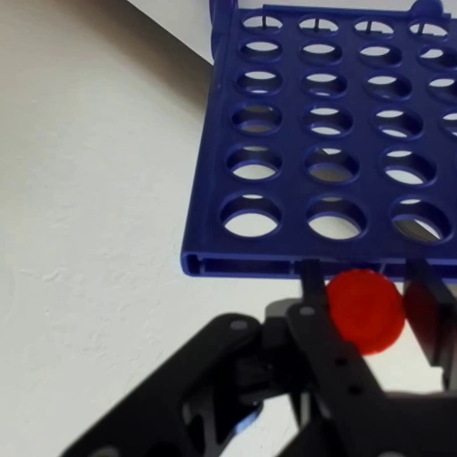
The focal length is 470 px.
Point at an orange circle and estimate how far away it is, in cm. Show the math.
Position in the image: (365, 299)
Edges: (359, 270), (373, 353)
Apparent size = √((373 − 359)² + (353 − 270)²) = 84 px
Real size ≈ 3.0 cm
Distance from the camera = focal length × real size / apparent size = 470 × 3.0 / 84 = 16.8 cm
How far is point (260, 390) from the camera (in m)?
0.120
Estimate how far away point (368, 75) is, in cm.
24.3
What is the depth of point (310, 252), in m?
0.171
